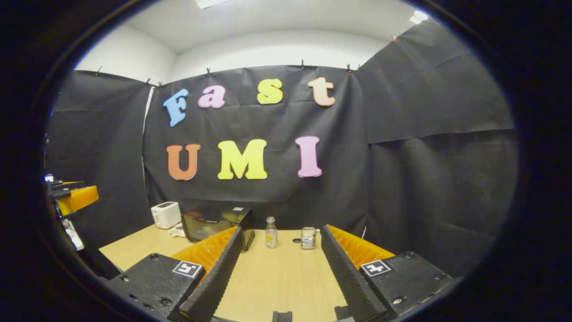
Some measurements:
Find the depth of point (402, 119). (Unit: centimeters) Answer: approximately 68.3 cm
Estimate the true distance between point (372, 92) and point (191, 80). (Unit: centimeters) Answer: approximately 146.3 cm
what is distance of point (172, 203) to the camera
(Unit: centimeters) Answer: approximately 87.2 cm
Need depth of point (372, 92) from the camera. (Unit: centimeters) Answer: approximately 94.7 cm
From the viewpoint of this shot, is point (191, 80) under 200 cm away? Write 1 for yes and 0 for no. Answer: 1
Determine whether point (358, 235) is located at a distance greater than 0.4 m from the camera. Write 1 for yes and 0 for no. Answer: 1
